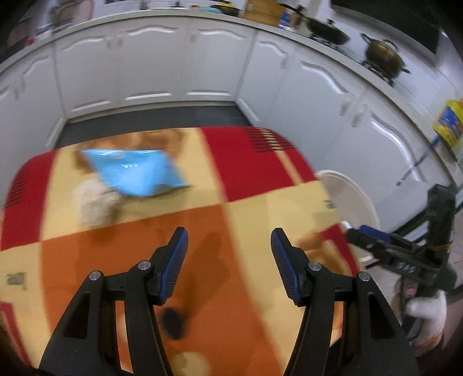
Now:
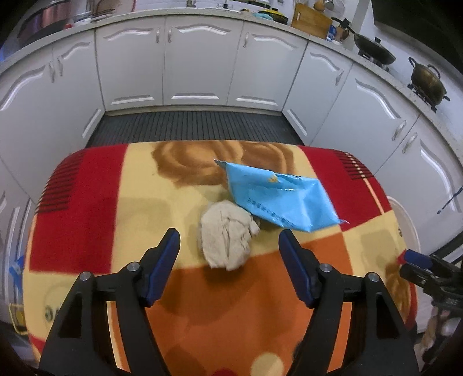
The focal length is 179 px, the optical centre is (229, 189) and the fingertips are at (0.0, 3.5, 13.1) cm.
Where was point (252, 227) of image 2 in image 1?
[106, 196]
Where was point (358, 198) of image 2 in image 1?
[261, 170]
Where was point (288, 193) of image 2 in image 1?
[132, 166]
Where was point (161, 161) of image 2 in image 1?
[78, 158]
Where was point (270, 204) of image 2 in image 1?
[116, 177]
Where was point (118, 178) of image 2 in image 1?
[48, 178]
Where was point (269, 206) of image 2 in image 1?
[114, 178]
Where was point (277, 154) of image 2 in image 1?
[166, 137]
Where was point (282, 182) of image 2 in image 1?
[127, 157]
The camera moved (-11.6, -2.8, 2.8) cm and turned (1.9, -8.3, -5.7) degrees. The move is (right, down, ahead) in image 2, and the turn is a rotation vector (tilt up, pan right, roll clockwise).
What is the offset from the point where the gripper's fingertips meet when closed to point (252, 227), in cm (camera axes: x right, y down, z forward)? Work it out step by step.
Same point in image 1: (106, 196)
Lens distortion: too large to triangulate
Depth by eye ≈ 13.7 cm
Right of the camera = (x - centre x) · depth / focal length = (252 - 229) · 13.7 / 179 = 1.8 cm
Down from the camera = (y - centre y) · depth / focal length = (227 - 189) · 13.7 / 179 = 2.9 cm
Offset = (right, down, depth) - fingertips = (1.8, 2.9, 13.7) - (0.0, 3.5, 13.1) = (1.8, -0.6, 0.6) cm
Would closing now pinch that exact spot? maybe
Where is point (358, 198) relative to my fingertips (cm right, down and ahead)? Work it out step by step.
Same point in image 1: (261, 170)
Lens distortion: too large to triangulate
Depth by eye ≈ 23.2 cm
Right of the camera ≈ 20.7 cm
Down from the camera ≈ 1.4 cm
Offset = (right, down, depth) - fingertips = (20.7, 1.4, 23.2) - (0.0, 3.5, 13.1) = (20.7, -2.1, 10.1) cm
Would closing now pinch that exact spot? no
